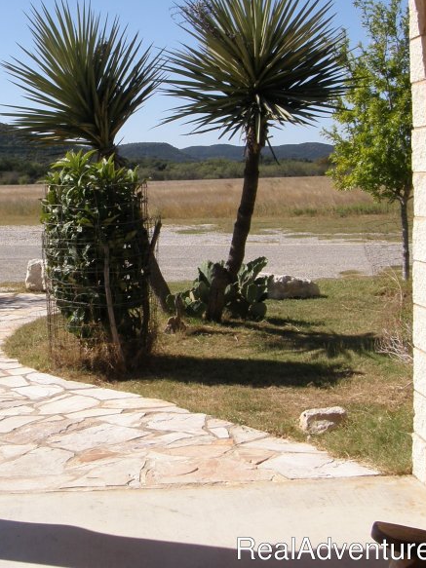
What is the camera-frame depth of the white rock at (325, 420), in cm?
485.2
